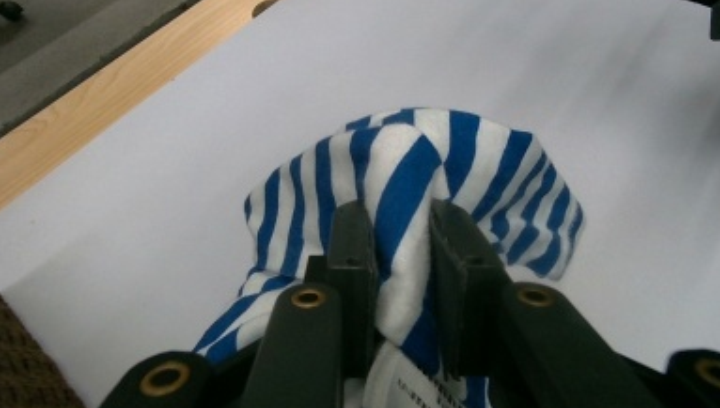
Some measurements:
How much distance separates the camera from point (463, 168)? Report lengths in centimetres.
About 10.3 cm.
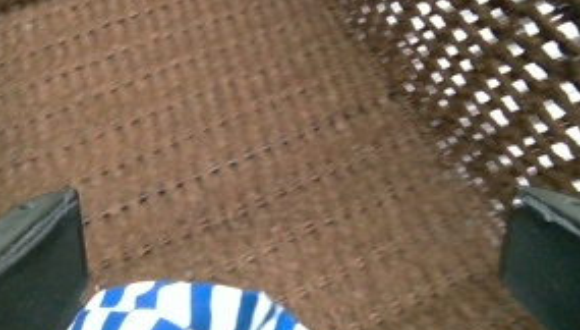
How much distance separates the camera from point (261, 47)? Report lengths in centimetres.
About 28.2 cm.
